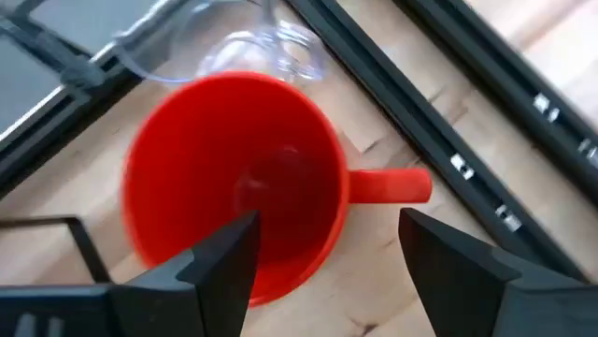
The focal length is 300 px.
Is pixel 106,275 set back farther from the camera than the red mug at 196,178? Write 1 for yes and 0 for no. 1
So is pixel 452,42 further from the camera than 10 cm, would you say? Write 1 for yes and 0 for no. 1
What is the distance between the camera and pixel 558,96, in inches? 6.7 in
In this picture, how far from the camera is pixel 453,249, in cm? 7.4 cm
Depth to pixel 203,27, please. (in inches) 8.6 in
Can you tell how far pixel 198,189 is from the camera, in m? 0.157 m
